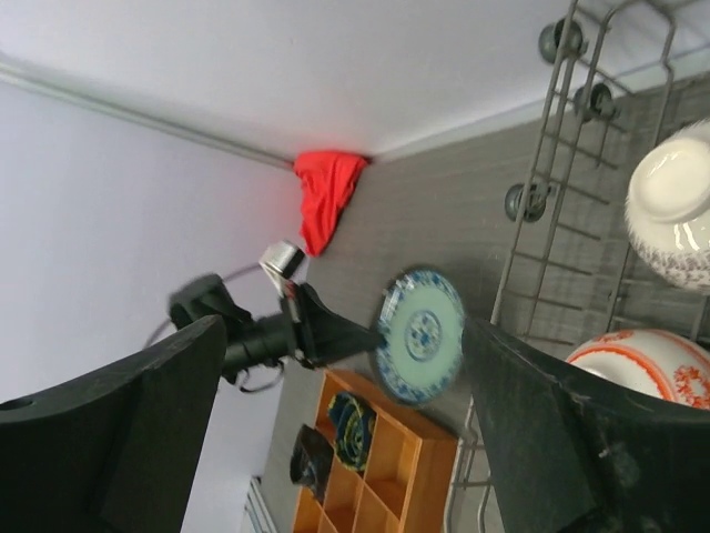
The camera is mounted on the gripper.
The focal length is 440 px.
Operator: In comparison to the bowl seen at (657, 363), how is the plate seen at (419, 321) placed relative to the camera: farther or closer? Answer in JSON.
Robot: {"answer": "farther"}
Operator: To put the plate seen at (419, 321) where the rack seen at (588, 288) is, should it go right or left in the photo? Answer in JSON.
Robot: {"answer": "right"}
Operator: gripper needs to avoid the bowl seen at (657, 363) — move left or right? Answer in JSON.
Robot: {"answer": "left"}
